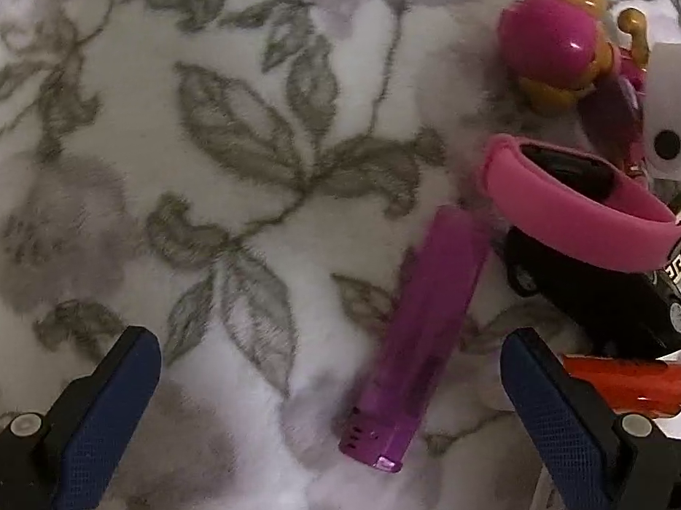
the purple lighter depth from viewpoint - 122 mm
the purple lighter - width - 21 mm
